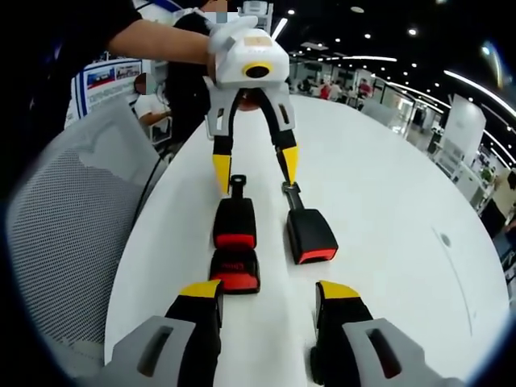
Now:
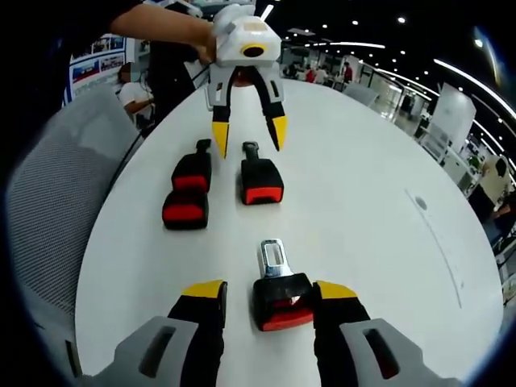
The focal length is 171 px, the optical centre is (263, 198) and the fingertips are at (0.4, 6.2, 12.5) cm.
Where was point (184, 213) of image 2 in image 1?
[237, 282]
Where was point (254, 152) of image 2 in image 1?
[297, 198]
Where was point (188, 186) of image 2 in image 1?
[233, 245]
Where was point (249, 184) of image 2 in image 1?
[305, 245]
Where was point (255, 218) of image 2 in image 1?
[308, 277]
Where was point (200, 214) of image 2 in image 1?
[255, 283]
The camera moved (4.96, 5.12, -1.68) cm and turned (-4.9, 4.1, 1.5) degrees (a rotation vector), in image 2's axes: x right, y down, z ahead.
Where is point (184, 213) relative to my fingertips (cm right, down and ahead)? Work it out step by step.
Match in image 1: (237, 282)
Lens distortion: too large to triangulate
Estimated depth ≈ 16.4 cm
Right of the camera ≈ -8.2 cm
Down from the camera ≈ 1.5 cm
From the fingertips = (right, down, depth) - fingertips = (-8.2, 1.5, 16.4) - (0.4, 6.2, 12.5) = (-8.6, -4.7, 3.9) cm
If I closed now, would that point be between the fingertips? no
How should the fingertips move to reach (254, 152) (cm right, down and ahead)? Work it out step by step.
Match in image 1: (297, 198)
Lens distortion: small
Without the rotation = (297, 198) rotated by (4.9, -4.1, -1.5) degrees = (284, 183)
Parallax in y = 183 - 152 = 31 px
Pixels from centre = 183 - 198 = -15 px
Depth = (focal length · move down - pixels from centre · move ahead) / parallax = (171 · 5.12 - (-15) · (-1.68)) / 31 = (875.52 - 25.2) / 31 = 850.32 / 31 = 27.4 cm
Right of the camera ≈ -1.5 cm
Down from the camera ≈ -7.6 cm
From the fingertips = (right, down, depth) - fingertips = (-1.5, -7.6, 27.4) - (0.4, 6.2, 12.5) = (-1.9, -13.8, 14.9) cm
If I closed now, would that point be between the fingertips? no
